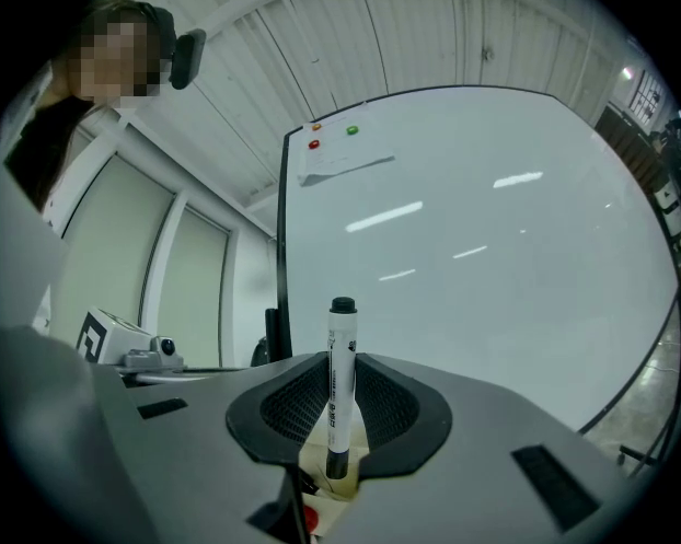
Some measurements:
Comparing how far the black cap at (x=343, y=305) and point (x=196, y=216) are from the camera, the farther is point (x=196, y=216).
